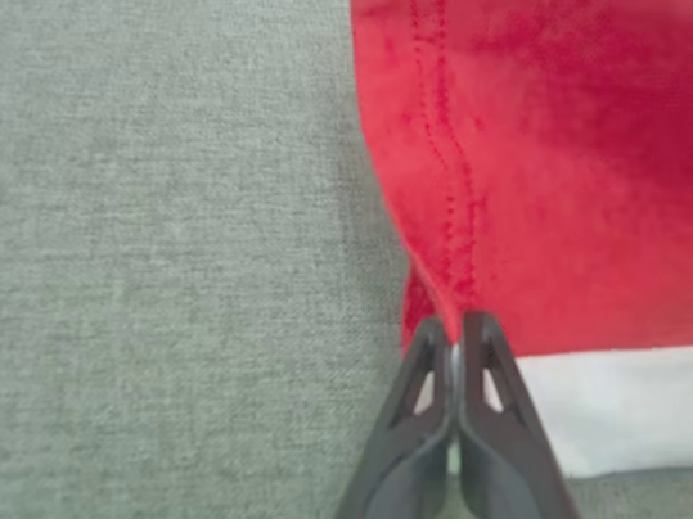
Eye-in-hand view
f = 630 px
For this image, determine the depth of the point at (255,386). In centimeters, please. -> 12.3 cm.
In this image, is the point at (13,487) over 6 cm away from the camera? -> Yes.
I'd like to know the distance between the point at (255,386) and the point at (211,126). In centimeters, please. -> 7.4 cm.
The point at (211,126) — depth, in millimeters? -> 167 mm.
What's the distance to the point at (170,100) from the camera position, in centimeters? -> 17.3 cm.
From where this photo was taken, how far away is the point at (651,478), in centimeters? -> 11.5 cm.
